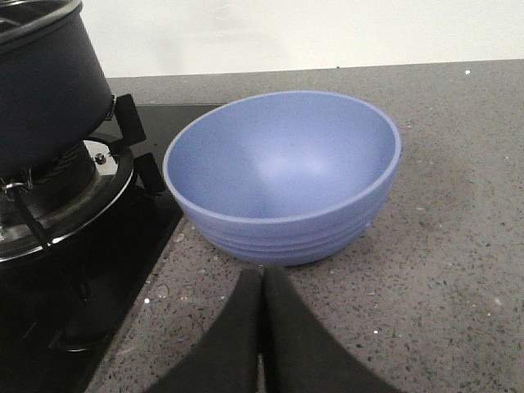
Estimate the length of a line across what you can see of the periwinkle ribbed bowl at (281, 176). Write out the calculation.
Actual size ≈ 13.0 cm
Edges: (164, 178), (391, 178)
Apparent size = 391 − 164 = 227 px
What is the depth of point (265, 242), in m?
0.206
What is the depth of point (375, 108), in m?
0.275
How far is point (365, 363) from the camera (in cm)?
21.1
